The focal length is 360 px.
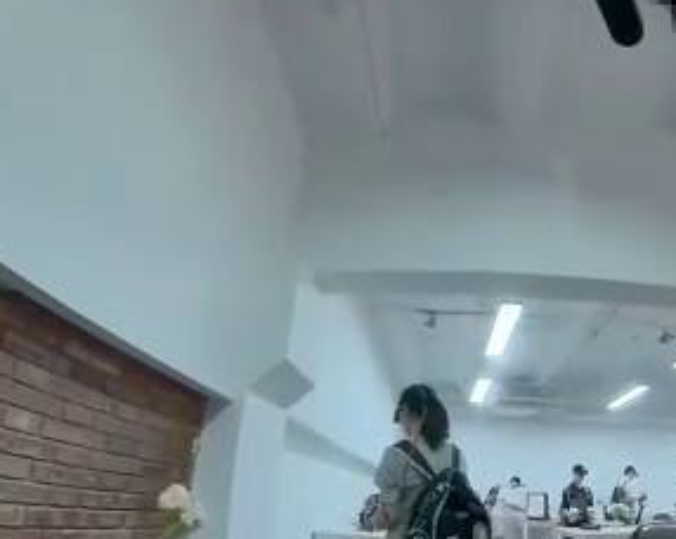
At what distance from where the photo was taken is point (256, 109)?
5.947 feet

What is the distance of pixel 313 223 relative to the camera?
2.067 meters

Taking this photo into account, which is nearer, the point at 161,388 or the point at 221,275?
the point at 161,388

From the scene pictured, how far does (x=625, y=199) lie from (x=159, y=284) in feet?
7.328

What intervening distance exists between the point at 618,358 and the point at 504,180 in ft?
10.399

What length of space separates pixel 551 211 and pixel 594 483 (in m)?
4.296

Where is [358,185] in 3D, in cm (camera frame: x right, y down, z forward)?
(10.6, -48.1, 214.3)

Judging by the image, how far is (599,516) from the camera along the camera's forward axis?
9.636ft

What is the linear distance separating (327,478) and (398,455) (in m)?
1.938

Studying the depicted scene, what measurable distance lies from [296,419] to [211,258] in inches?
42.40

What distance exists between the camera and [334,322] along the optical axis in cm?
285.3

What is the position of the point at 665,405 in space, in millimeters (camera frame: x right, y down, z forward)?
(4990, 1733, 3755)

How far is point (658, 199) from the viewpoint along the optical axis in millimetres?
1628

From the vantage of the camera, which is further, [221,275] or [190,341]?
[221,275]

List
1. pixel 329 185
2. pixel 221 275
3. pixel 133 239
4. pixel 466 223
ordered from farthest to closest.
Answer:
pixel 329 185, pixel 466 223, pixel 221 275, pixel 133 239

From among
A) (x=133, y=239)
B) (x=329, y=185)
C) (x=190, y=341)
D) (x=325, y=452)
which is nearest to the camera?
(x=133, y=239)

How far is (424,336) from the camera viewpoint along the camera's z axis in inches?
155.52

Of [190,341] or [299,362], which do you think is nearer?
[190,341]

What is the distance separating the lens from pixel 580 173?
1837mm

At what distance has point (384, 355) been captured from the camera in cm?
439.0

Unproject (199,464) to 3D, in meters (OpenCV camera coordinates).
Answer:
(-0.619, 0.765, 1.345)

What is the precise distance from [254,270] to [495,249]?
1.145 meters

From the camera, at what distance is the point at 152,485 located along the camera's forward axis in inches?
43.74
